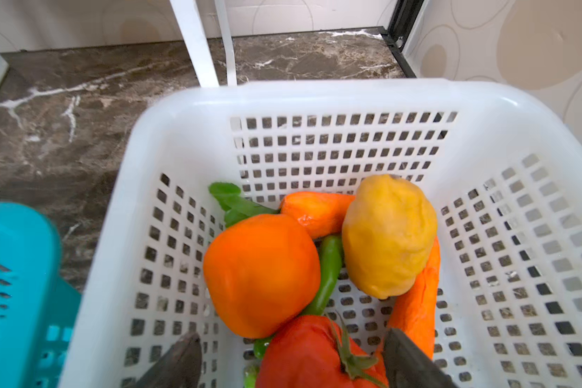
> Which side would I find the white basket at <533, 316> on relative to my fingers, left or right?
right
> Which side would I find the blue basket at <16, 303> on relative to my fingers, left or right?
left
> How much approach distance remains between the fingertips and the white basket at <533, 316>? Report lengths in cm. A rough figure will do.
4 centimeters
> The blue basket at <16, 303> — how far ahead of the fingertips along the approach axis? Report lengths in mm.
6 millimeters
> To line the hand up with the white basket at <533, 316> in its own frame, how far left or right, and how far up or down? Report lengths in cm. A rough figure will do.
right by 16 centimeters, then down by 4 centimeters
